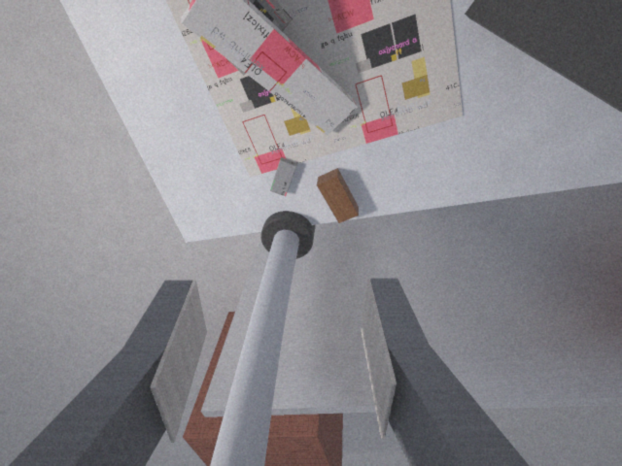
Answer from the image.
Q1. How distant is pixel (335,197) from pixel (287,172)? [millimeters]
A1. 82 mm

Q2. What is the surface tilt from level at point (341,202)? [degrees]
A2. 0°

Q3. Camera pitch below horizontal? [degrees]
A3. 54°

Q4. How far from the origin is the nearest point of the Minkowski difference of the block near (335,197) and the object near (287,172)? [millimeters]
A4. 37 mm

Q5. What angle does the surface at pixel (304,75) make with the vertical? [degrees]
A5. 67°

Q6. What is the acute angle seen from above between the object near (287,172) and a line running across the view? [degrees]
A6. 70°

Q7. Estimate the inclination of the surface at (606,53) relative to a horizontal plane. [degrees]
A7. 59°

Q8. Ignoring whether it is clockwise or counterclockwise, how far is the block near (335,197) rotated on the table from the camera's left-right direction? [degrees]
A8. 61°

